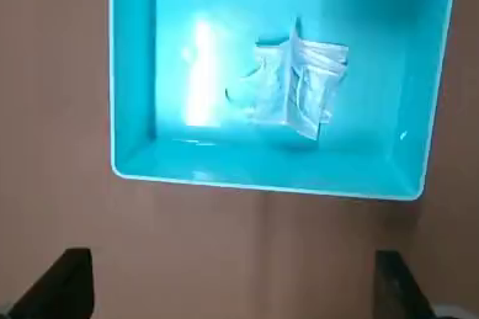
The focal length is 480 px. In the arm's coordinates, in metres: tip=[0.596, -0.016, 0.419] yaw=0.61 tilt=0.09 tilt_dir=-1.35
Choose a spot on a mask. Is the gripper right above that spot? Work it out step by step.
Mask: pixel (291, 84)
Going straight down, the gripper lands at: (272, 72)
Offset right in the picture ≈ 0.022 m
Offset up in the picture ≈ -0.014 m
Picture right, in the arm's axes = (cos(yaw), sin(yaw)) = (cos(0.61), sin(0.61)) = (0.820, 0.573)
Picture up, in the arm's axes = (-sin(yaw), cos(yaw)) = (-0.573, 0.820)
Move = offset right * picture right + offset up * picture up = 0.022 * (0.820, 0.573) + (-0.014) * (-0.573, 0.820) = (0.026, 0.001) m
New position = tip + move = (0.596, -0.016) + (0.026, 0.001) = (0.622, -0.015) m
Distance to move = sqrt(0.026^2 + 0.001^2) = 0.026 m
Lined up (within 0.02 m)? 0.026 >= 0.02, so no
